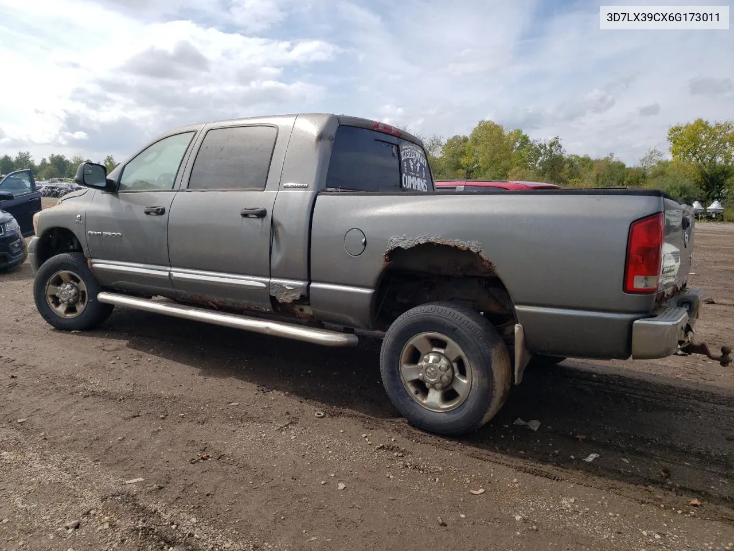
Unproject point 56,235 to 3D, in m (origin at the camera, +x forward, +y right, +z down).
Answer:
(5.67, -3.34, -0.44)

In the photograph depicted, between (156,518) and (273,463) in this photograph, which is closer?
(156,518)

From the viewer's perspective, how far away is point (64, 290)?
214 inches

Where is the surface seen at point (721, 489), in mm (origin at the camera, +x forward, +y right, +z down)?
(2805, 1887, 1138)

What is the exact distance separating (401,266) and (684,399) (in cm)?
248

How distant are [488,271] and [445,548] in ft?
5.47

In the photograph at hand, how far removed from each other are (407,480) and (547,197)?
176 centimetres

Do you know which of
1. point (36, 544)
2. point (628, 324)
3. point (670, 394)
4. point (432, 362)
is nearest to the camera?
point (36, 544)

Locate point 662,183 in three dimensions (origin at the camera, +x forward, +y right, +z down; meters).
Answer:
(46.25, 25.92, -8.04)

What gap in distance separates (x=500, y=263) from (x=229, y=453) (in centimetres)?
195

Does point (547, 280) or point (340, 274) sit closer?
point (547, 280)

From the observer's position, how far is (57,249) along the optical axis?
582 cm

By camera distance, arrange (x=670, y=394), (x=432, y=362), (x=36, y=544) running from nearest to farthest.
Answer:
(x=36, y=544) → (x=432, y=362) → (x=670, y=394)

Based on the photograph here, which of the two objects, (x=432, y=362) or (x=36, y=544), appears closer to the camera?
(x=36, y=544)

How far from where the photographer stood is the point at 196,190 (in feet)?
14.8

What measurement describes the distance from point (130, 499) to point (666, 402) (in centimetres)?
370

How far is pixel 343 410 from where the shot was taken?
3773 mm

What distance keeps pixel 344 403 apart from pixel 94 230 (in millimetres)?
3141

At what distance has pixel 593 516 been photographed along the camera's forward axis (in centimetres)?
257

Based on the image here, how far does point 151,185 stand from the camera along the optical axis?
16.2 feet

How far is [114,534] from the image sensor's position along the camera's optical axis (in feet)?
7.71

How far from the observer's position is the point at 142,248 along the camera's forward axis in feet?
15.8

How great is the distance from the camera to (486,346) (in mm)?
3129
